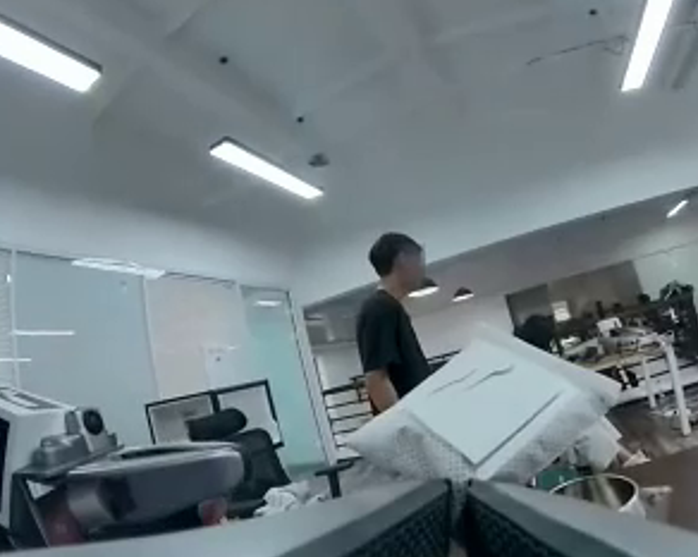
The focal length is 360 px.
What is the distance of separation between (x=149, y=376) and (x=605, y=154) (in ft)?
16.682

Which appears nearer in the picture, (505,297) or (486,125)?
(486,125)

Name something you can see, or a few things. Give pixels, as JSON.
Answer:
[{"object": "sachet", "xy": [484, 407]}]

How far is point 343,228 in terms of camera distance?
4889 mm

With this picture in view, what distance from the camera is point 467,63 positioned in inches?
127.45

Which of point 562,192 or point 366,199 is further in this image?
point 366,199

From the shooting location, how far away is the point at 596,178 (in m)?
3.399

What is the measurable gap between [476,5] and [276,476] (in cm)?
376.0

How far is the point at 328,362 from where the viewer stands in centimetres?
606.3

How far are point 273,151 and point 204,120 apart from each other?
87.3 centimetres

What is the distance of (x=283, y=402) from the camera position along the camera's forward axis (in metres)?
4.154

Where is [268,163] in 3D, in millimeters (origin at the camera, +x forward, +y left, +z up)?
(2990, 663, 917)

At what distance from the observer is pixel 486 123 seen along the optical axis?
13.557ft

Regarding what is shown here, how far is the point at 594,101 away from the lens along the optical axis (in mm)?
3494

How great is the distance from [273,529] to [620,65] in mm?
4700

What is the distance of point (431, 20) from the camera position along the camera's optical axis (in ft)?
9.058

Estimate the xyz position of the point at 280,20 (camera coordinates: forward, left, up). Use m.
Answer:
(2.671, 0.639, 2.016)
